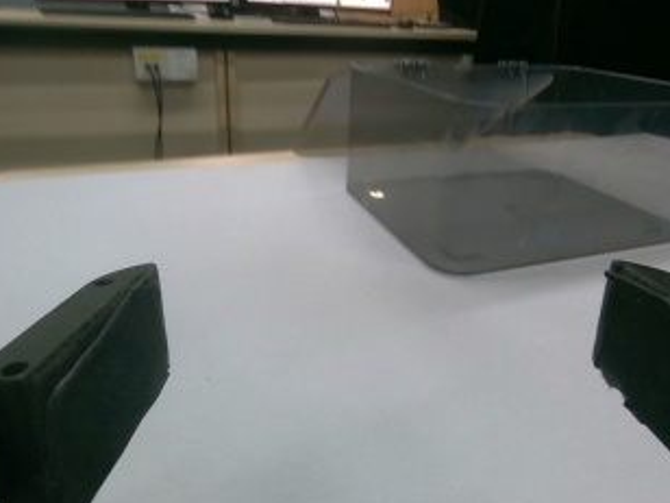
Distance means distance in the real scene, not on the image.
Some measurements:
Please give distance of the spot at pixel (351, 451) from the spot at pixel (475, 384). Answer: Around 64 mm.
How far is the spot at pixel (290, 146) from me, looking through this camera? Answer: Around 1643 mm.
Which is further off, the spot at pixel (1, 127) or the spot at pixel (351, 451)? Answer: The spot at pixel (1, 127).
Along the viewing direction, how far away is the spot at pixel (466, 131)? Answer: Around 240 mm.
